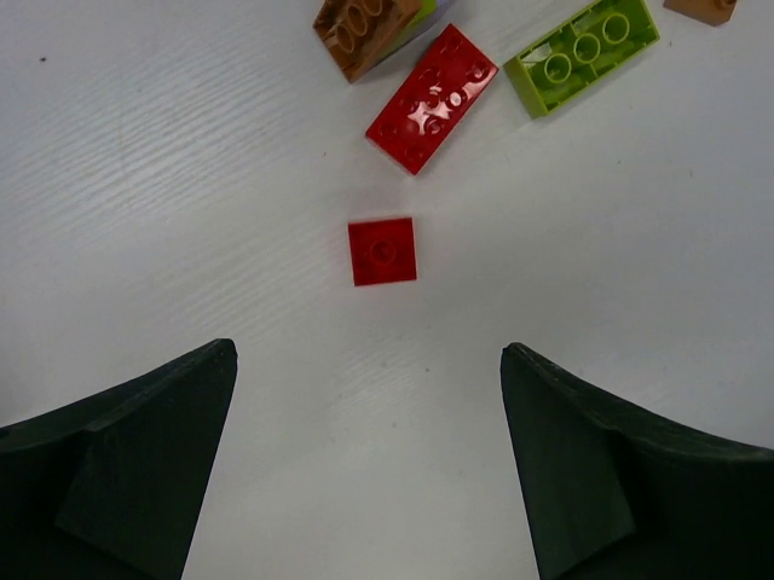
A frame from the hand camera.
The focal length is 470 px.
### Not the length, the width: how wide is the small square red brick at pixel x=382, y=249? Give it in inches.
Around 1.2 inches

### The small square red brick at pixel x=382, y=249 or the brown-orange brick at pixel x=363, y=27, farther from camera?
The small square red brick

### Measure the lime green brick at pixel x=585, y=54 to the longer red brick at pixel x=431, y=99, straight line. Give it in inches.
Around 3.1 inches

